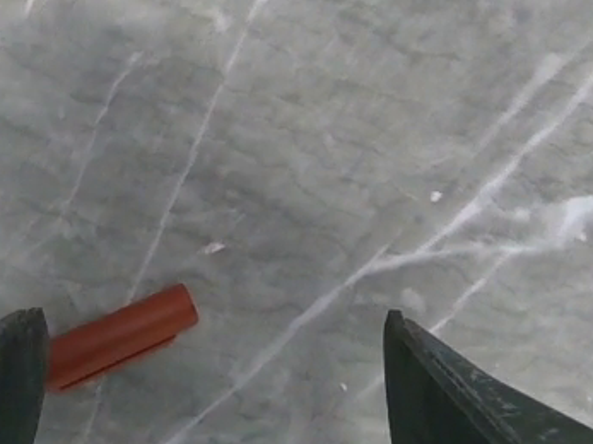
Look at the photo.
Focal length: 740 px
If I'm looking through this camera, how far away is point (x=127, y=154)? roughly 171mm
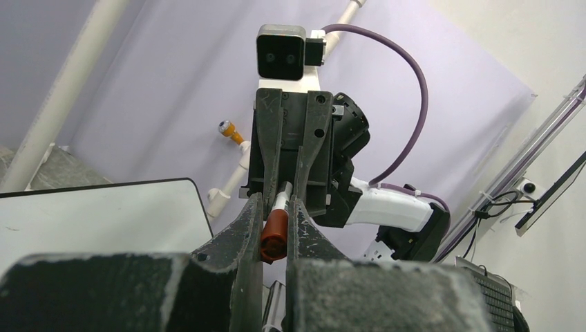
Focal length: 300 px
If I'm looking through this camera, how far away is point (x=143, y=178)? roughly 854mm
